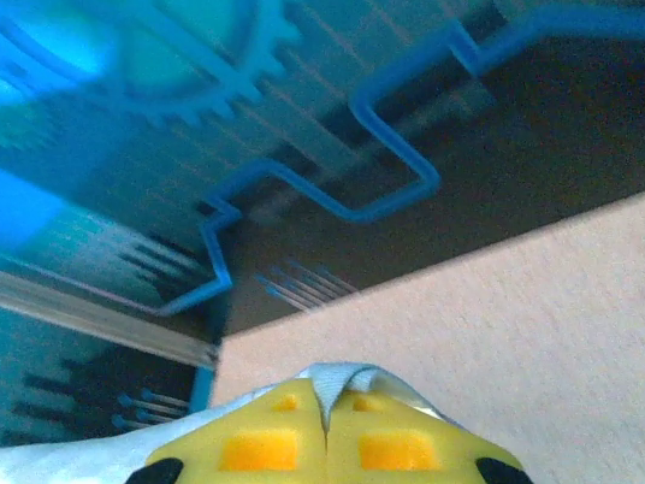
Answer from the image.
Of the point at x=112, y=420 and the point at x=633, y=373, the one in front from the camera's view is the point at x=633, y=373.
Relative to the camera, the point at x=119, y=306 sits at a depth of 0.847m.
The Euclidean distance from the point at x=119, y=306 to the point at x=566, y=173 measures 0.741m.
The camera is separated from the point at x=566, y=173 by 0.463m.
As for the point at x=141, y=81 and the point at x=339, y=270, the farther away is the point at x=339, y=270.
